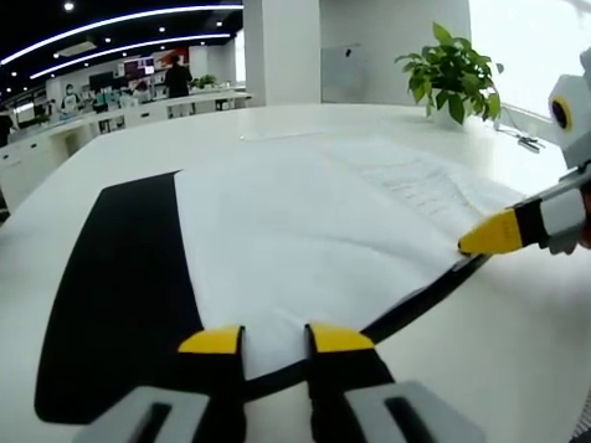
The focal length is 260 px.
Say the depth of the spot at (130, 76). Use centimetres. 349.4 centimetres
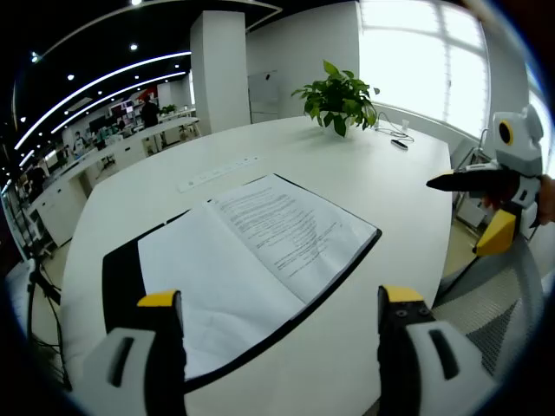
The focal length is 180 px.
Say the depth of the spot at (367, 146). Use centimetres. 70.9 centimetres
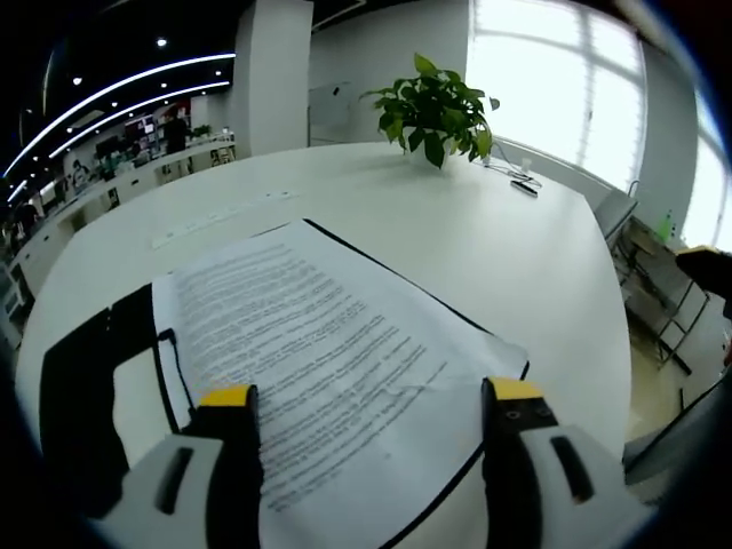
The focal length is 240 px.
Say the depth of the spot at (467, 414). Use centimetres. 11.1 centimetres
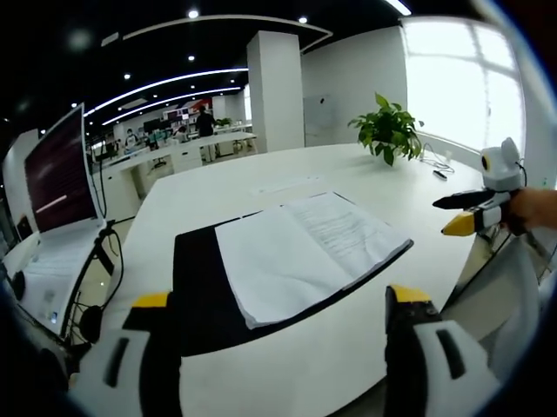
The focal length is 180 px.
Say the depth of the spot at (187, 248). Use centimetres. 37.9 centimetres
